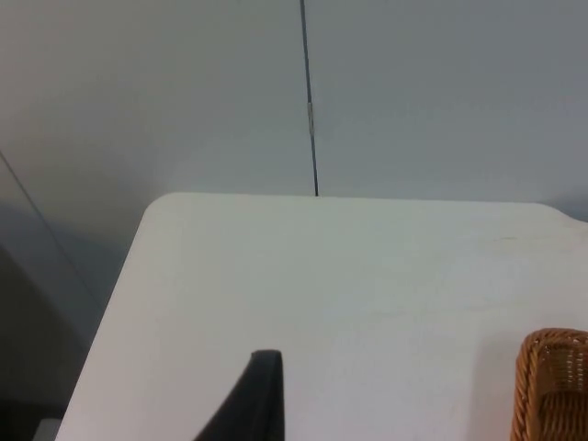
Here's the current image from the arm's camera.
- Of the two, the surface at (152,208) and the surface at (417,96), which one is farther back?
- the surface at (152,208)
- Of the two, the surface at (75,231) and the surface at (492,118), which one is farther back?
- the surface at (75,231)
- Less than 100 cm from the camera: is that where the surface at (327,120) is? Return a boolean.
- true
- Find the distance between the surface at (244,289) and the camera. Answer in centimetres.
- about 62.2 cm
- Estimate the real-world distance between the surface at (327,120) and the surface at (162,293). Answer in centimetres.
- about 26.3 cm
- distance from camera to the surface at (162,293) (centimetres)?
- about 62.7 cm
